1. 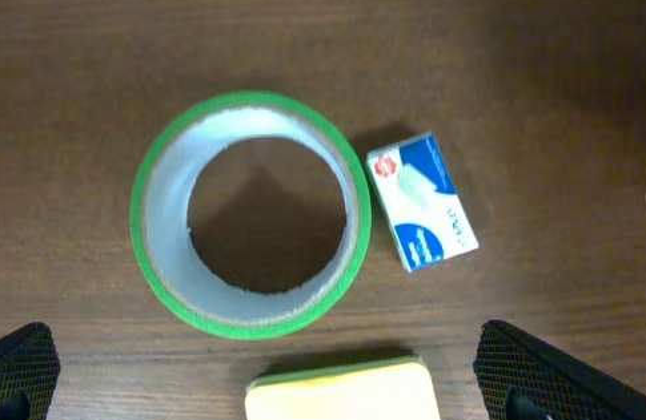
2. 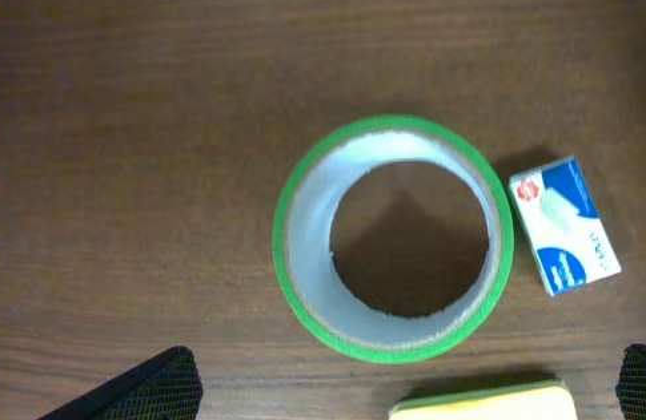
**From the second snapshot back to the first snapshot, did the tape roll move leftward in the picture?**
yes

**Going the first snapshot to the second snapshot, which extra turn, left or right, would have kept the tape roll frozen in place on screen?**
right

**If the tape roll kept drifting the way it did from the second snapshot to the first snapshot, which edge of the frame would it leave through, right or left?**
left

